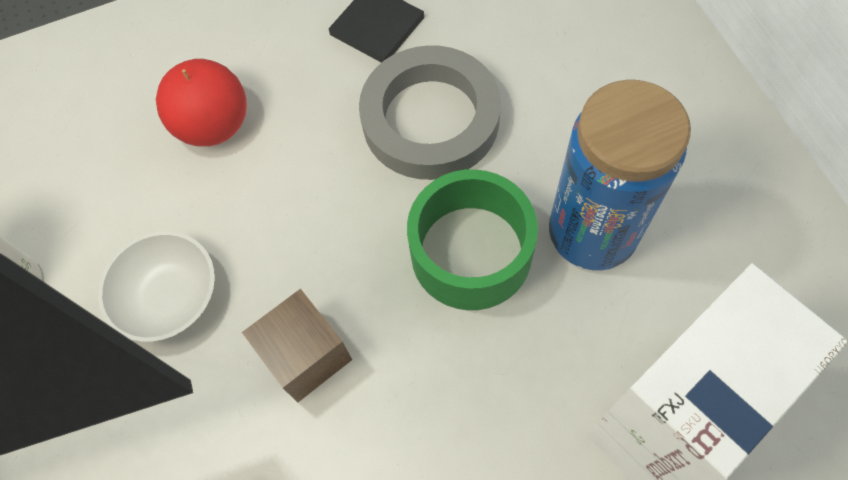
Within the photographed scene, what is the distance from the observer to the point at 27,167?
609 mm

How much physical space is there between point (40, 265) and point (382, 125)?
0.948ft

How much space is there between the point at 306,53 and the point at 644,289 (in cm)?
34.8

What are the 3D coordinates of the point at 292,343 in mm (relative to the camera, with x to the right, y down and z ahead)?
(-87, 69, 487)

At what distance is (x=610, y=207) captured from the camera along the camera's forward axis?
0.449m

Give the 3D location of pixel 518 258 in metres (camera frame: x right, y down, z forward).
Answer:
(0.065, 0.013, 0.504)

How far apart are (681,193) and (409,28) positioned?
26.8cm

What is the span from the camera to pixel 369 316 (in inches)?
21.37

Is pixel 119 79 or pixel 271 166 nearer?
pixel 271 166

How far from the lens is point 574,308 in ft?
1.764

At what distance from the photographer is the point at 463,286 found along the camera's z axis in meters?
0.498

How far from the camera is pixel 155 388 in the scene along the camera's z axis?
39.1 centimetres

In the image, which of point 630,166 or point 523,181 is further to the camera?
point 523,181

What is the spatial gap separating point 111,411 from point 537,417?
0.895 feet

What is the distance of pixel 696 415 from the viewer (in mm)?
359

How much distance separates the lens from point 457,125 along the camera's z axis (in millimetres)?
605

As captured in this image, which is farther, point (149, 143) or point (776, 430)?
point (149, 143)
